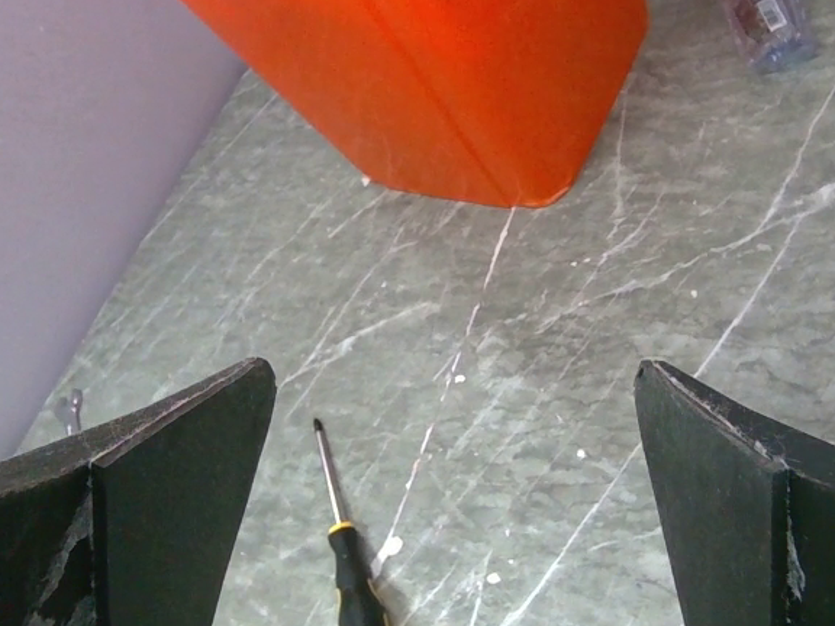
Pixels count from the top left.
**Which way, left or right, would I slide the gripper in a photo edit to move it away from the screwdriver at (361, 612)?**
Right.

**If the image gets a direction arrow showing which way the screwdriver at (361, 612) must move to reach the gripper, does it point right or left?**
Right.

